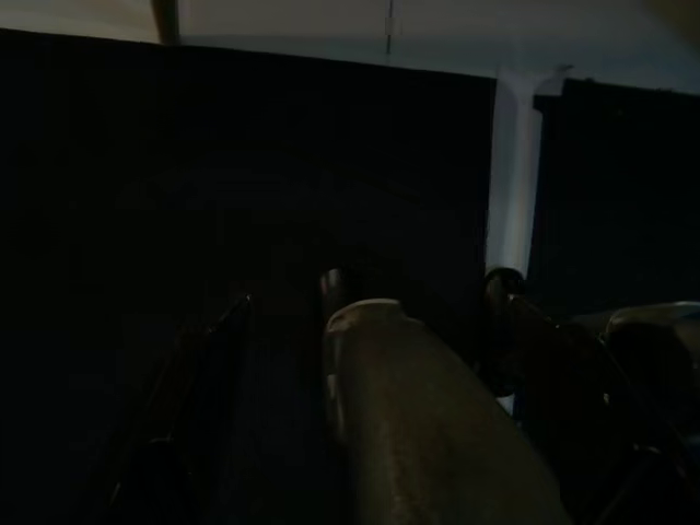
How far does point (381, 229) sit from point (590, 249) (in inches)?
13.00

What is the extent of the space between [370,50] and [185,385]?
25.52 inches

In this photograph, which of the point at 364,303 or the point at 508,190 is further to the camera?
the point at 508,190

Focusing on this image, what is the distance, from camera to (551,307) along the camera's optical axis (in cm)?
69.4

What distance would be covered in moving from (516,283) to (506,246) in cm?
5.8

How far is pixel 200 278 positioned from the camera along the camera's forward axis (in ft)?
2.073

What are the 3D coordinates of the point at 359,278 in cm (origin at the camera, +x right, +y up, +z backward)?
(0.9, -2.7, -65.8)

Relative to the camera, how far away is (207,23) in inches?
23.80

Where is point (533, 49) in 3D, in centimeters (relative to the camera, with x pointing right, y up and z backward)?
(26.9, 31.4, -66.1)

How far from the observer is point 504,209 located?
26.54 inches

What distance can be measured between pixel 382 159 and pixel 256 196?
189mm

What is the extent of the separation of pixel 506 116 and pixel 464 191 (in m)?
0.130

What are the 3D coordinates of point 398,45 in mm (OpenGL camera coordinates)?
(66, 310, -640)

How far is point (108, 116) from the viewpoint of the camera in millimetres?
597

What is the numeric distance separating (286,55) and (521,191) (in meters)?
0.398

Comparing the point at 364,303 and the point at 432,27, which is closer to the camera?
the point at 364,303

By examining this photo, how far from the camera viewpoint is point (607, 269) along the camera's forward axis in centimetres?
69.4

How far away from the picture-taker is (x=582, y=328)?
0.086 m

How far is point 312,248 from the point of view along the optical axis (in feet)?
2.123

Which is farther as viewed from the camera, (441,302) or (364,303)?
(441,302)

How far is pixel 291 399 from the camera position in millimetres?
663
